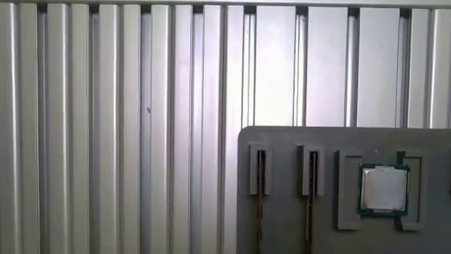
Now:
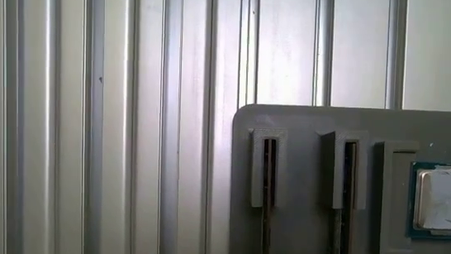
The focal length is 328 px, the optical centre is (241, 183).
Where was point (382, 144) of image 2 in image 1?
[338, 151]
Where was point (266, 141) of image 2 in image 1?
[258, 152]
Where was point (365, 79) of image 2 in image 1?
[329, 106]
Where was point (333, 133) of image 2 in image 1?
[302, 146]
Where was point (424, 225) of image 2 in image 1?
[368, 206]
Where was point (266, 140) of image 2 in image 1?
[258, 151]
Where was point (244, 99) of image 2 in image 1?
[245, 122]
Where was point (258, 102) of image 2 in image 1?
[255, 124]
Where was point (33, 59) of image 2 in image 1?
[105, 98]
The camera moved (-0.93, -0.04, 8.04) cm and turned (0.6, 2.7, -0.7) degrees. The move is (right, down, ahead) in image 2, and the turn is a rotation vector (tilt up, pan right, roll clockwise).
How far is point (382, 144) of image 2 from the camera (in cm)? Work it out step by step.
Same point in image 1: (338, 151)
Lens distortion: small
Without the rotation = (338, 151) rotated by (-0.6, -2.7, 0.7) degrees = (322, 156)
Parallax in x = 322 - 382 = -60 px
Pixels from centre = 322 - 241 = 81 px
Depth = (focal length · move right - pixels from centre · move ahead) / parallax = (328 · (-0.93) - 81 · 8.04) / (-60) = (-305.04 - 651.24) / (-60) = -956.28 / (-60) = 15.9 cm
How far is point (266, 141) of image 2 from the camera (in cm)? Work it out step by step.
Same point in image 1: (258, 152)
Lens distortion: small
Without the rotation = (258, 152) rotated by (-0.6, -2.7, 0.7) degrees = (243, 156)
Parallax in x = 243 - 266 = -23 px
Pixels from centre = 243 - 241 = 2 px
Depth = (focal length · move right - pixels from centre · move ahead) / parallax = (328 · (-0.93) - 2 · 8.04) / (-23) = (-305.04 - 16.08) / (-23) = -321.12 / (-23) = 14.0 cm
